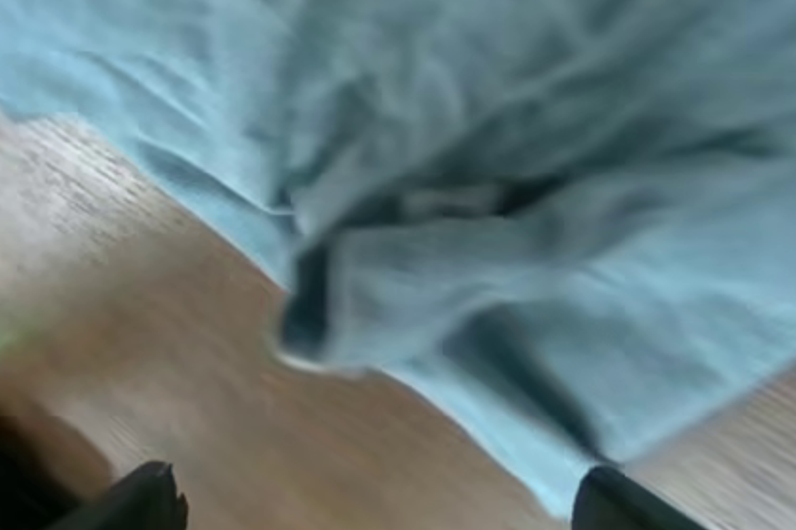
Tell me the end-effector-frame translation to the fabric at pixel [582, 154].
right 4.5 cm; up 3.8 cm; forward 6.3 cm

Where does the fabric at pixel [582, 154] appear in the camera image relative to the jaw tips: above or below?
above

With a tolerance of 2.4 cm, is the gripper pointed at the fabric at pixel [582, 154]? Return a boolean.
false

